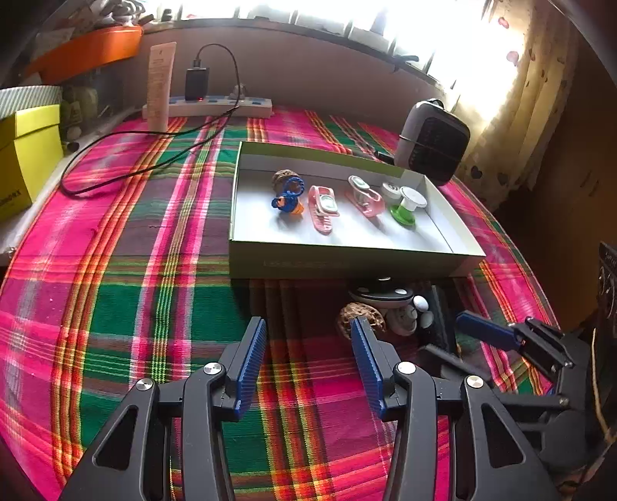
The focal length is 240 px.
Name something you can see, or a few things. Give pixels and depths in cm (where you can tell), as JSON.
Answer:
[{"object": "power strip", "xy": [216, 108], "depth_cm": 33.9}, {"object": "green-rimmed box", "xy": [346, 262], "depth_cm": 15.6}, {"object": "walnut", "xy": [350, 313]}]

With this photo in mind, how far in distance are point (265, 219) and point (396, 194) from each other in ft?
0.506

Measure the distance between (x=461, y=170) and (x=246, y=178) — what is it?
31.69 inches

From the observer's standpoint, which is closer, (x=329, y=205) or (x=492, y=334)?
(x=492, y=334)

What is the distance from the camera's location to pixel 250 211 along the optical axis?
19.8 centimetres

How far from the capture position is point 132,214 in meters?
0.165

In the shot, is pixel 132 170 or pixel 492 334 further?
pixel 132 170

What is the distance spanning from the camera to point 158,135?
266mm

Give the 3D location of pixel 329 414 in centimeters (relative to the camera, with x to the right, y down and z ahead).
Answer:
(1.2, 8.5, 11.2)

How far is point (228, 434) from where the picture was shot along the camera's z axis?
3.64 inches

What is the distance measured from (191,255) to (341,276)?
0.109 meters

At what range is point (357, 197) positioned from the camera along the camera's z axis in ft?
0.788

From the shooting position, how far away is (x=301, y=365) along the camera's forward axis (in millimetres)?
128

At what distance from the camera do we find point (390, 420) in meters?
0.062

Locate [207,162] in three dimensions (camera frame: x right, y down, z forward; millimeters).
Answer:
(-115, -113, 237)

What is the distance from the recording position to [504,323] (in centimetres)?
19.5

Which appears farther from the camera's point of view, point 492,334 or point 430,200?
point 430,200

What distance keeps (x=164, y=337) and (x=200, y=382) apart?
0.224ft
